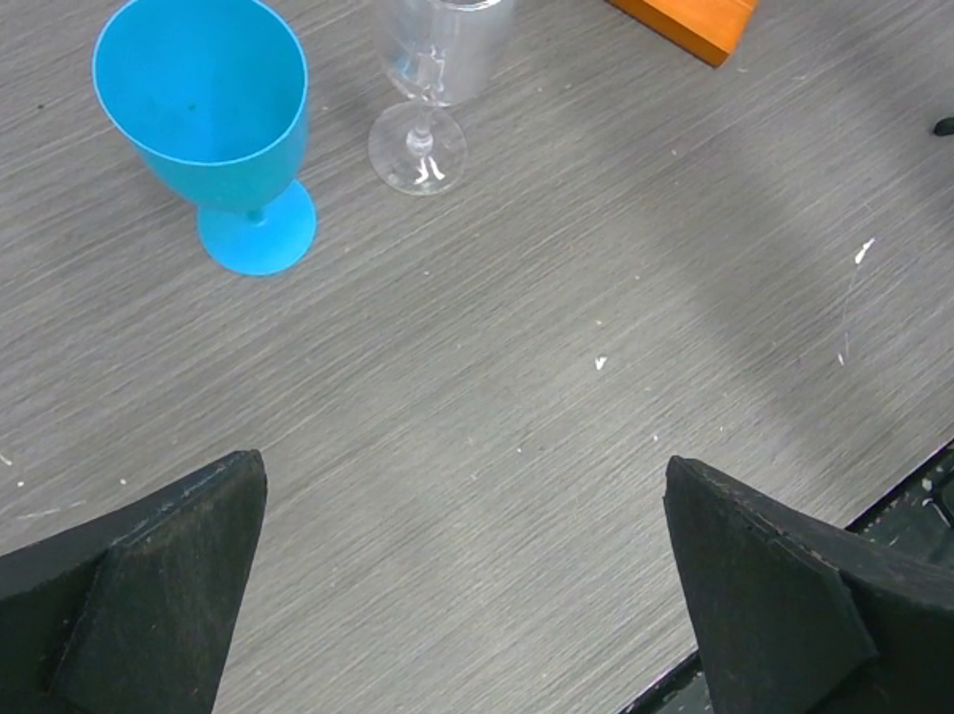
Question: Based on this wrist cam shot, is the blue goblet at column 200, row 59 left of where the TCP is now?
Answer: yes

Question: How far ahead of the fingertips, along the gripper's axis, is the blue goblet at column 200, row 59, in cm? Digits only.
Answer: 24.6

